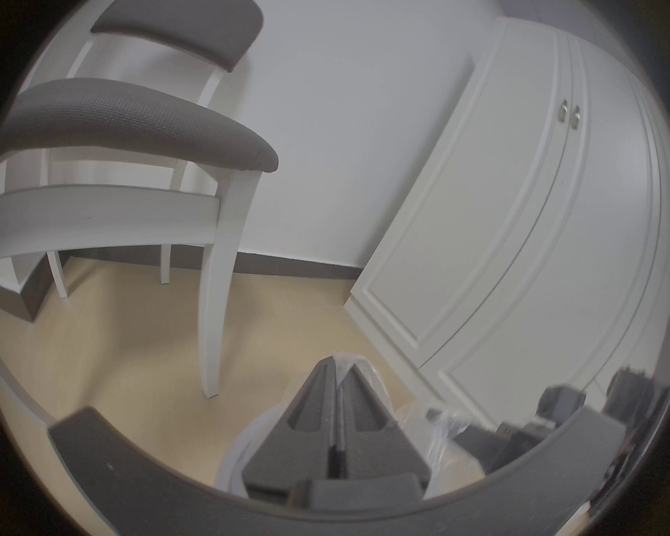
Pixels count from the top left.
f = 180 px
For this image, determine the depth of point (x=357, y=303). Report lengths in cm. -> About 74.3 cm from the camera.
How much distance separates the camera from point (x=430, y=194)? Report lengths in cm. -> Around 52.6 cm.
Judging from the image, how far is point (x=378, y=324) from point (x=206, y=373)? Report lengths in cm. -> They're about 55.9 cm apart.
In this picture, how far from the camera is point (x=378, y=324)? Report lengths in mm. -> Approximately 645 mm.
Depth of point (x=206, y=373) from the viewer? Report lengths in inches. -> 8.7 in from the camera.
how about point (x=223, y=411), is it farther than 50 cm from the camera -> No
